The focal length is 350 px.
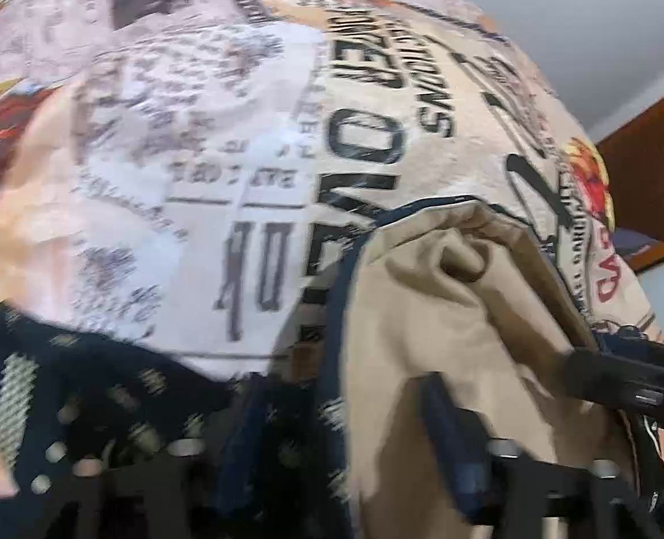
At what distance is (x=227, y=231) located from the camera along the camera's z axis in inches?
6.28

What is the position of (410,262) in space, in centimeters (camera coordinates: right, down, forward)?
(3.0, -0.3, 13.1)

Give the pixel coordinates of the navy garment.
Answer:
(128, 398)

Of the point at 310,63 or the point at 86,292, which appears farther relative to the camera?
the point at 310,63

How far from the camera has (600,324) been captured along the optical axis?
0.231 metres

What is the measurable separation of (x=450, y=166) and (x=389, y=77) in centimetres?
6.1

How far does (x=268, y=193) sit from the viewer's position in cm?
16.2

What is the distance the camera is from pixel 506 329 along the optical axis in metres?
0.131

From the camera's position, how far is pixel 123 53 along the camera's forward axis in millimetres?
138

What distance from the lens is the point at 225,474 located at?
6.9 centimetres

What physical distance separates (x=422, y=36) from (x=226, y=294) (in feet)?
0.774

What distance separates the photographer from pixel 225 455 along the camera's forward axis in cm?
7.3

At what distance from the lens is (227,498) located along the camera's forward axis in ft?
0.207

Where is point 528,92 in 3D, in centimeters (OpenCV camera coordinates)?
(19.8, -18.7, 28.7)

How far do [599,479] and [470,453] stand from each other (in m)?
0.034

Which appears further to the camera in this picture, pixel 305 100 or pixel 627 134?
pixel 627 134

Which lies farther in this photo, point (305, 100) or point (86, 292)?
point (305, 100)

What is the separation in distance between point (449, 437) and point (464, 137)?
15.8 centimetres
